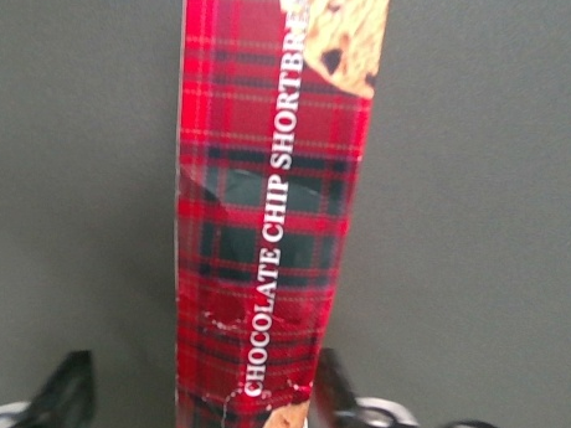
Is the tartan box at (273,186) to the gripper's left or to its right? right
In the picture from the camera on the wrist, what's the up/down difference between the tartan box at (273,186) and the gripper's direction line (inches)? up by 2.5 inches
